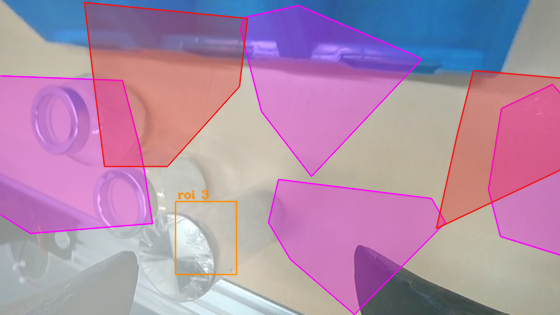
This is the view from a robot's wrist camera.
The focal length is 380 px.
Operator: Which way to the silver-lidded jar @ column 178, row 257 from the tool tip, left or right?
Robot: Left.
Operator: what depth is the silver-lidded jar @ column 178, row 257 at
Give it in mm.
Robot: 277 millimeters.
